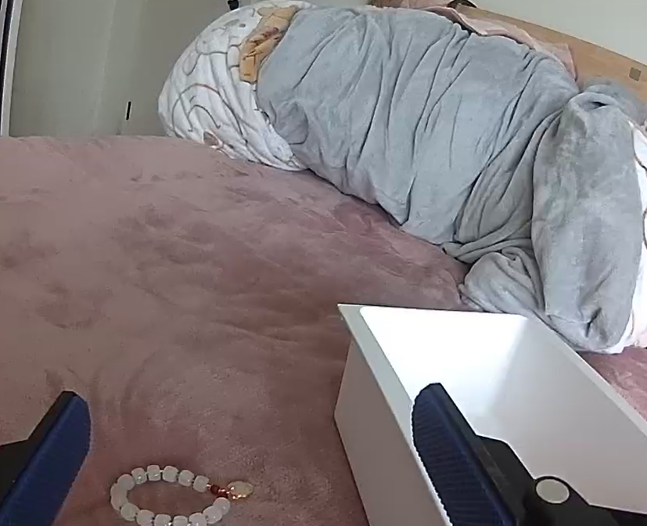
Query: Is the point at 465,153 further away from the camera than the point at 326,321? True or false?
Result: true
Query: Judge whether the point at 393,87 lies more than 500 millimeters away from the camera. True or false?
Result: true
Query: the depth at the point at 489,424?
Result: about 397 millimeters
Query: Which one is more in the foreground, the point at 66,387 or the point at 300,88?
Result: the point at 66,387
Query: Give me the depth of the point at 441,114.
Result: about 798 millimeters
